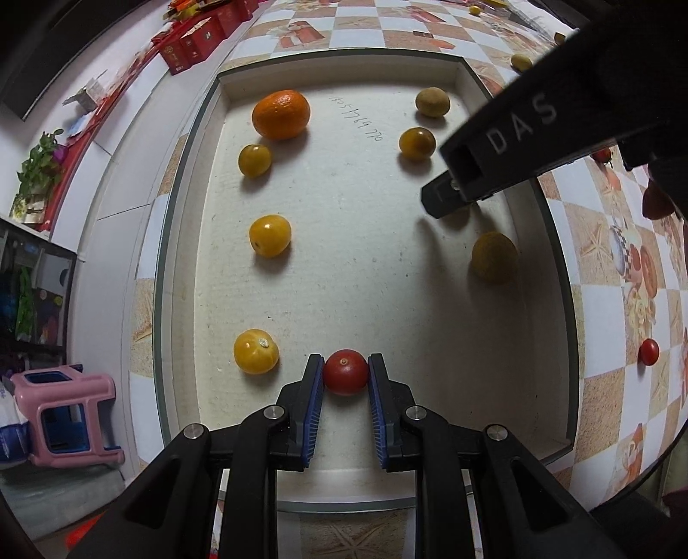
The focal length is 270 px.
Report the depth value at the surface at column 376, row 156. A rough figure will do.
roughly 6 inches
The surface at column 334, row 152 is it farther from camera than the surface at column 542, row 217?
yes
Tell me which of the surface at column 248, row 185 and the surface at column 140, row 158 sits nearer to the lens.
the surface at column 248, row 185
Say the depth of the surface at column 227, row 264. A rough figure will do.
roughly 6 inches
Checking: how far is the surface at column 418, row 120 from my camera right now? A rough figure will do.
roughly 6 inches
